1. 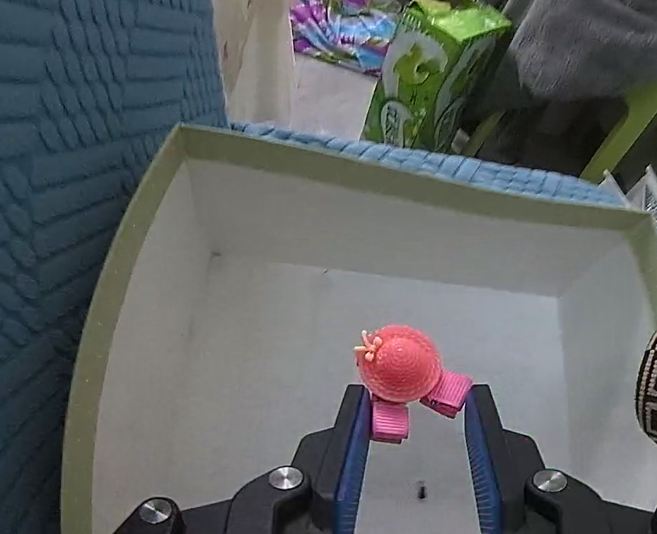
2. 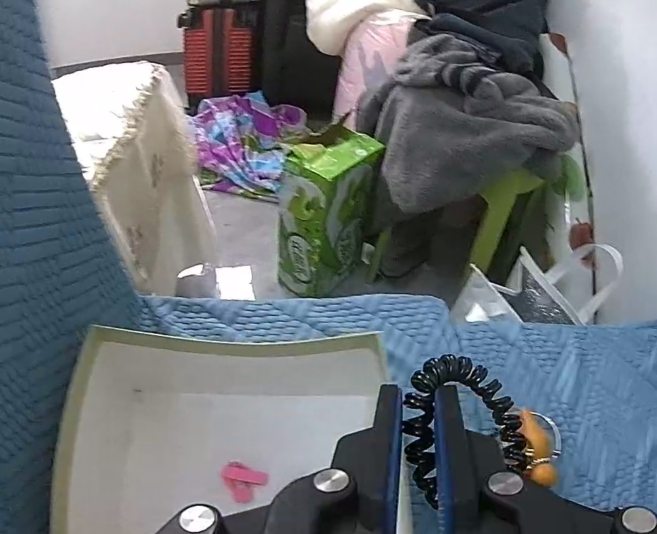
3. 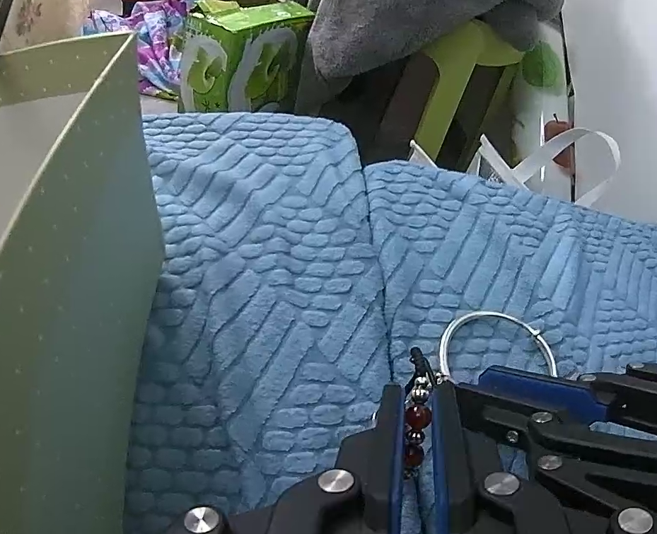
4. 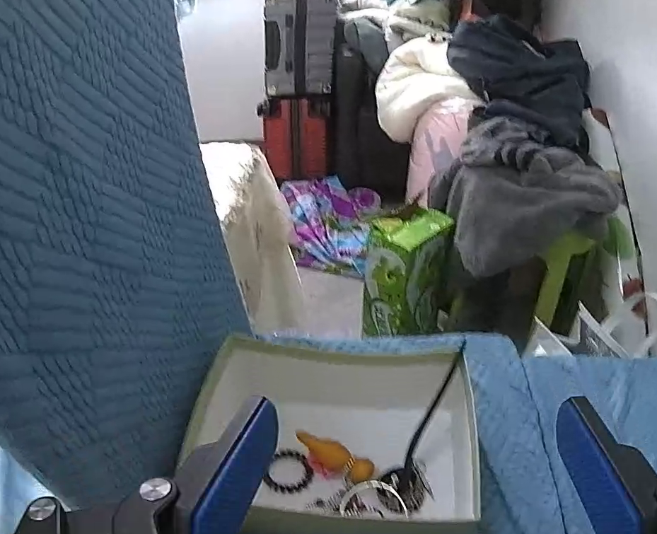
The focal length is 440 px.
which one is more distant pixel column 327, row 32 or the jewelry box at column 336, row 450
Pixel column 327, row 32
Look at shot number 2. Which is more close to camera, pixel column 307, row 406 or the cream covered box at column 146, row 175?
Pixel column 307, row 406
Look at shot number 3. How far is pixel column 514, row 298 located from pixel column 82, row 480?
Roughly 213 mm
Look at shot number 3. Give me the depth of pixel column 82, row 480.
Roughly 92 mm
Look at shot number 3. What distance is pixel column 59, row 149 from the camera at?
Roughly 77 mm
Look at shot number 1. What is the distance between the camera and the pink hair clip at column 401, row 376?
Roughly 114 mm
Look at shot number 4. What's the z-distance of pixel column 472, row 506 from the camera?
Roughly 274 mm
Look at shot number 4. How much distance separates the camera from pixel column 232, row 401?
Roughly 429 mm
